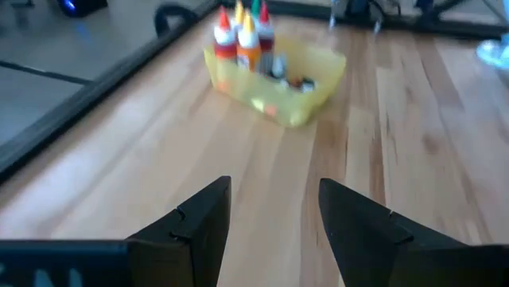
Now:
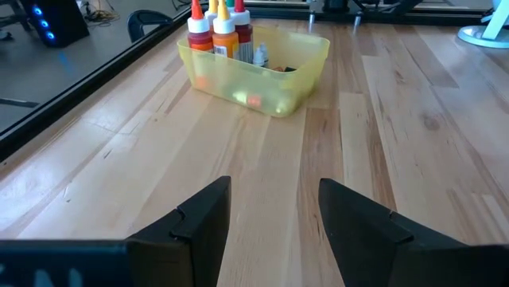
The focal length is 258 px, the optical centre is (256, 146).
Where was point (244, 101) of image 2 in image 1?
[261, 109]
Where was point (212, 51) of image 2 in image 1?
[236, 60]
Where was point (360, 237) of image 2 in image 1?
on the gripper
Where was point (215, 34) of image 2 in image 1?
[240, 45]
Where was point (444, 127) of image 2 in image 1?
[444, 151]
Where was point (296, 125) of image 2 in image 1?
[307, 136]
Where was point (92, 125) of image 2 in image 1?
[122, 121]
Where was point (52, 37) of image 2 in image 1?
[71, 7]
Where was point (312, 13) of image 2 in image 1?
[333, 17]
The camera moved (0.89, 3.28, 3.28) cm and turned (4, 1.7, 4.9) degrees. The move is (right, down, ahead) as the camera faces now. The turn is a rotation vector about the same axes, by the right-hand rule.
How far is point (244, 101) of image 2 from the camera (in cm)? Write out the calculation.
Match in image 1: (261, 109)
Lens distortion: small
With the camera's turn undone = (261, 109) rotated by (-4, -1.7, -4.9) degrees = (251, 127)
Disparity in y = 127 - 101 = 26 px
Pixels from centre = 127 - 146 = -19 px
Depth = (focal length · move down - pixels from centre · move ahead) / disparity = (258 · 3.28 - (-19) · 3.28) / 26 = (846.24 - (-62.32)) / 26 = 908.56 / 26 = 34.9 cm
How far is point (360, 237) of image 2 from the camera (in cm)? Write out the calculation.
Match in image 1: it moves with the camera, so can't triangulate
Estimated depth ≈ 7.4 cm
